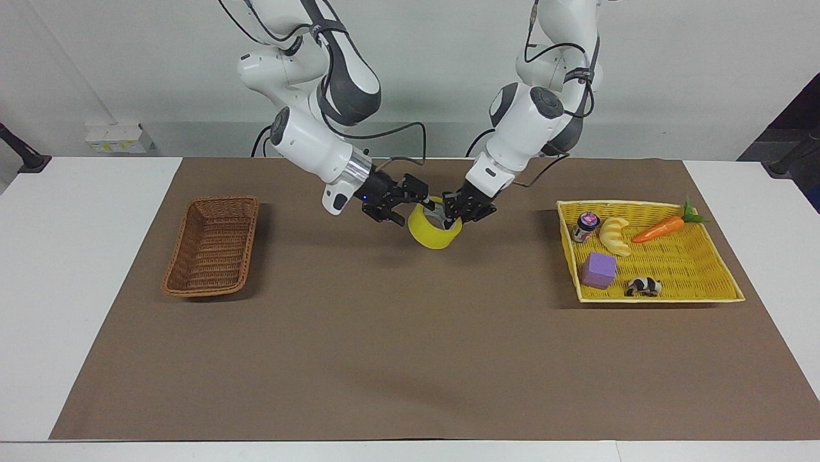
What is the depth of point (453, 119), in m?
1.910
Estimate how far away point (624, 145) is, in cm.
205.4
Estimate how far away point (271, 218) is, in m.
1.102
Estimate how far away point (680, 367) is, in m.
0.870
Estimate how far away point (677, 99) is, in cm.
182.4
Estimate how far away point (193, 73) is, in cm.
168.2
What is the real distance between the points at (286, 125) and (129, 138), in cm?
168.8
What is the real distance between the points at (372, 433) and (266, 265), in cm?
48.5
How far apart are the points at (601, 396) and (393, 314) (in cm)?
48.3
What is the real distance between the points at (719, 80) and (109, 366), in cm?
241.6
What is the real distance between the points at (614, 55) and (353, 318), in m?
1.550
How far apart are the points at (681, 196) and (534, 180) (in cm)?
43.0
